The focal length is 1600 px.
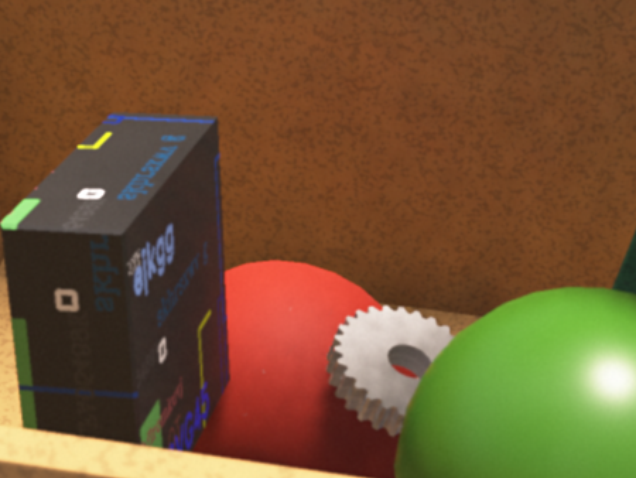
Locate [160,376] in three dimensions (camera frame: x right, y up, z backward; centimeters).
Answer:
(-3.6, -3.2, -36.6)

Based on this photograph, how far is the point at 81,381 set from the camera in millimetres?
350

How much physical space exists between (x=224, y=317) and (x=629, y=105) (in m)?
0.159

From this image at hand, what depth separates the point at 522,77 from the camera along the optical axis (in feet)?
1.655

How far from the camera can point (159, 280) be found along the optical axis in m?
0.361

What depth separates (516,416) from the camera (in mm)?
257

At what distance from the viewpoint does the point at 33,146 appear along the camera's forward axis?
56.0cm

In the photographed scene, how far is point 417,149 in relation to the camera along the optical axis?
52.9cm

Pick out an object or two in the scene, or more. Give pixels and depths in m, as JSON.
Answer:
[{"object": "box", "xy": [123, 286], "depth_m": 0.339}, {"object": "gear", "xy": [372, 358], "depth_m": 0.421}]

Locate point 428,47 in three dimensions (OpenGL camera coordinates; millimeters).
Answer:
(35, 60, -505)

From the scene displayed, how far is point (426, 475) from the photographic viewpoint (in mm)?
267

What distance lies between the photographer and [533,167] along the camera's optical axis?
52.4 centimetres

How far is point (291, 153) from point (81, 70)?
7.5 cm
